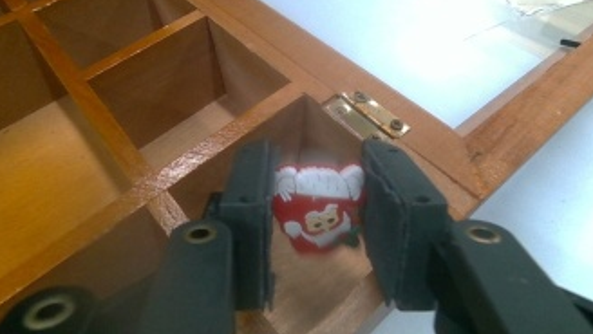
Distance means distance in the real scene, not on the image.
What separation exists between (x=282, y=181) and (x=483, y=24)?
0.612 ft

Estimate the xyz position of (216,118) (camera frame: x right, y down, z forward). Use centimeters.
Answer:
(-4.0, -2.4, 19.3)

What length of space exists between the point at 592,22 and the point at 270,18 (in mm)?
156

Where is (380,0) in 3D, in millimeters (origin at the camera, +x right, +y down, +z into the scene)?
(51, -102, 237)

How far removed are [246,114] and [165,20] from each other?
112 mm

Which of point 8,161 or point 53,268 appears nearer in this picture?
point 53,268

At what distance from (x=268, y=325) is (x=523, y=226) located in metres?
0.115

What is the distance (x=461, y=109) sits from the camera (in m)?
0.188

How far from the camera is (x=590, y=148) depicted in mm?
173

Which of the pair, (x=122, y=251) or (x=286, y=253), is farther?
(x=286, y=253)

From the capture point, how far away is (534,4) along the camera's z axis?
0.213 meters

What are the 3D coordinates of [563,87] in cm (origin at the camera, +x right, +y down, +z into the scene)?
(9.8, -3.0, 14.7)

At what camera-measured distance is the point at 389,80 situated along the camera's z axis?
0.200 metres

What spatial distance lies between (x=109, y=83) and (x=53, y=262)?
2.99 inches

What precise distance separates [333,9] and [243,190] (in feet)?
0.632

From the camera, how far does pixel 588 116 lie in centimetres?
18.3

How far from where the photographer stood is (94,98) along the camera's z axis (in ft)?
0.449

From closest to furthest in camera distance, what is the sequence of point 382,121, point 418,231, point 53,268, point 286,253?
point 418,231 → point 53,268 → point 382,121 → point 286,253

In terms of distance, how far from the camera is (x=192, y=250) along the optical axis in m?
0.062

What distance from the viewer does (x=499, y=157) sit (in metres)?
0.122

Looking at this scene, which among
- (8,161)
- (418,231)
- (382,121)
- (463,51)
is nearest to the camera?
(418,231)

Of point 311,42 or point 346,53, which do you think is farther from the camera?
point 346,53

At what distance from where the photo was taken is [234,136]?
0.125 m
